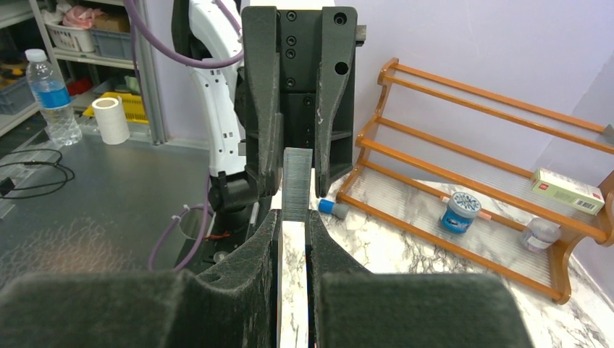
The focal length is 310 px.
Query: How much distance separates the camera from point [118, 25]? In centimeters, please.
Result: 197.0
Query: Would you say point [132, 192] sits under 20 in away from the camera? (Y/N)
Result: N
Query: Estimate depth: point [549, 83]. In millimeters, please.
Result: 736
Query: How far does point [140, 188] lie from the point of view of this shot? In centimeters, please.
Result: 69.3
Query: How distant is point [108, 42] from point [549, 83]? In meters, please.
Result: 2.363
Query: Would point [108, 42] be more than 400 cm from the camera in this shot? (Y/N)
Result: N
